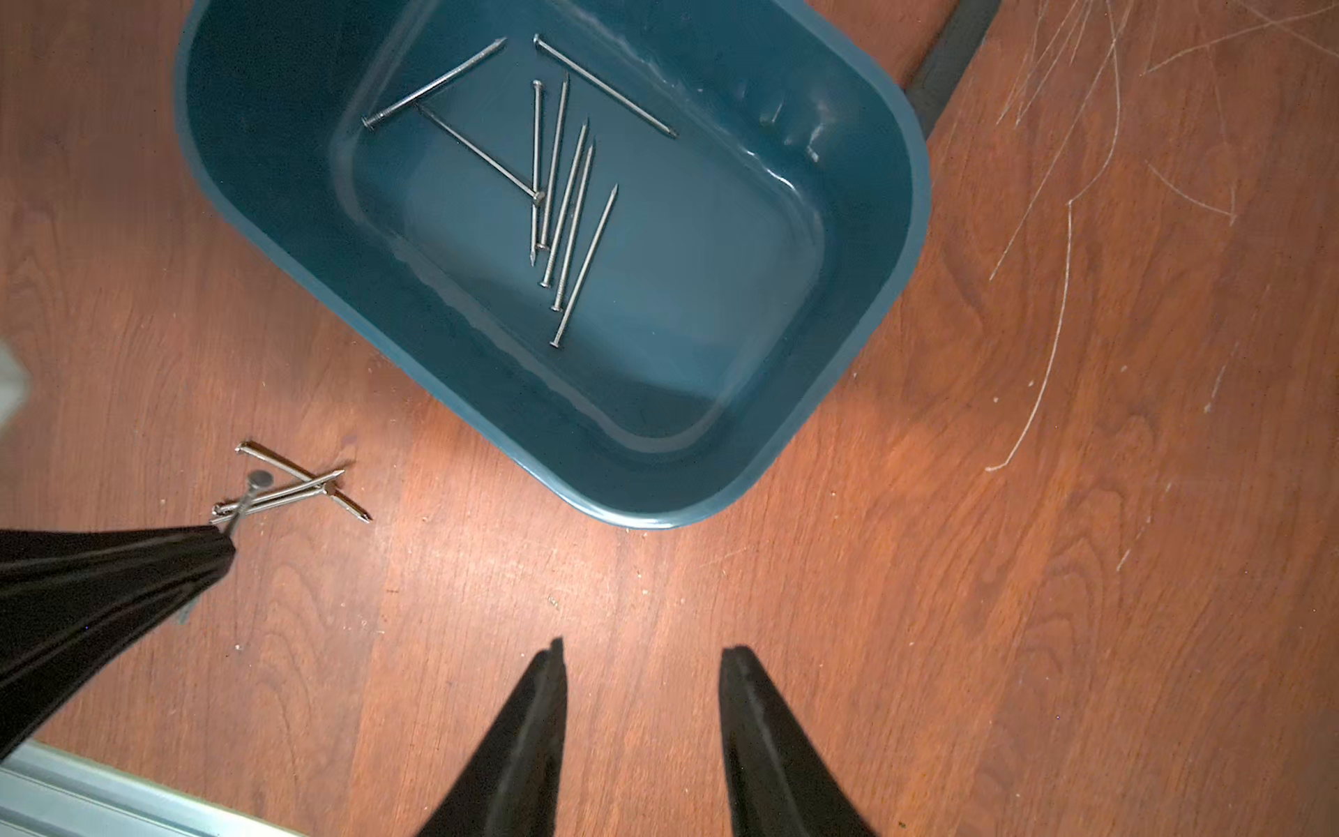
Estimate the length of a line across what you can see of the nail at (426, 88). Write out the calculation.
Real size ≈ 7.8 cm
Edge pixels: (364, 125), (504, 44)
Size in pixels = √((504 - 364)² + (125 - 44)²) = 162 px
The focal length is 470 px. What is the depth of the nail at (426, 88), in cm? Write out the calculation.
Distance = focal length · real size / size in pixels = 470 · 7.8 / 162 = 22.6 cm
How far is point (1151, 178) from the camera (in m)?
0.22
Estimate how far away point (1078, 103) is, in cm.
21.8
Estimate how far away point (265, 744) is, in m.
0.27
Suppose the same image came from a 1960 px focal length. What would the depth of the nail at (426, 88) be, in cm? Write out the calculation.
Distance = focal length · real size / size in pixels = 1960 · 7.8 / 162 = 94.4 cm
